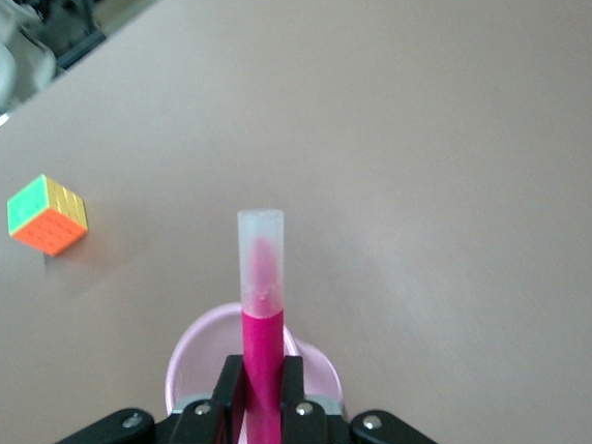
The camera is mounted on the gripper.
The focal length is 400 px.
(1) Towing the cube near (46,212) and the pink cup near (214,336) away from the lens together, is the cube near (46,212) the trailing one?
Solution: no
(2) Which of the two gets the smaller horizontal pixel coordinate, the pink marker near (260,226) or the cube near (46,212)?
Solution: the cube
(3) To drag a cursor across this photo from the cube near (46,212) to the pink cup near (214,336), which way would you move the mouse, right or left?
Solution: right
(4) Would the cube near (46,212) have a smaller row number than the pink cup near (214,336) in an image array where row 0 is the top?
Solution: yes
(5) If the two objects were slid sideways until they lined up along the camera's line of sight, which would be blocked from view, the cube near (46,212) or the pink cup near (214,336)?
Solution: the cube
